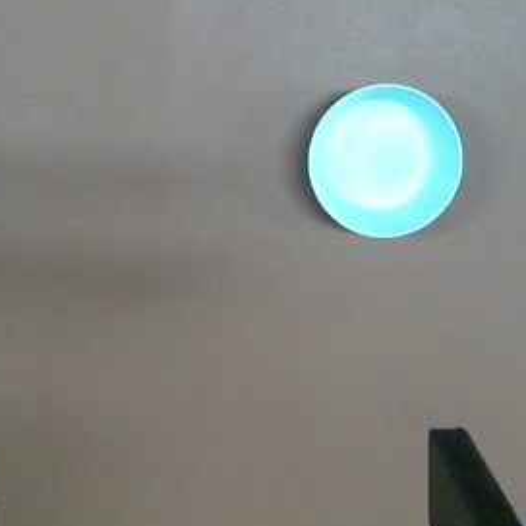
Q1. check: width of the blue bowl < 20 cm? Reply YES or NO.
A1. YES.

